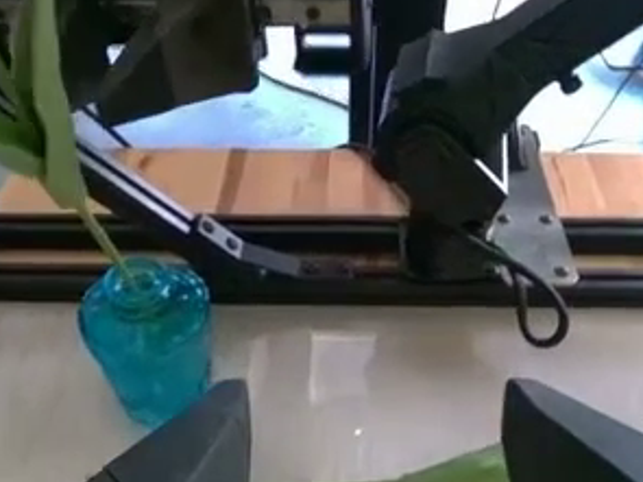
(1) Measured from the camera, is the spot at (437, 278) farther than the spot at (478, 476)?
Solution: Yep
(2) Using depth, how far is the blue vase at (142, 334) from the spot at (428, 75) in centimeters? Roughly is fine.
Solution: 20 centimeters
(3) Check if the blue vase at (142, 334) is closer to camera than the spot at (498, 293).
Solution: Yep
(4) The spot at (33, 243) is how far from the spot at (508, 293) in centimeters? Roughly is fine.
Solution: 34 centimeters
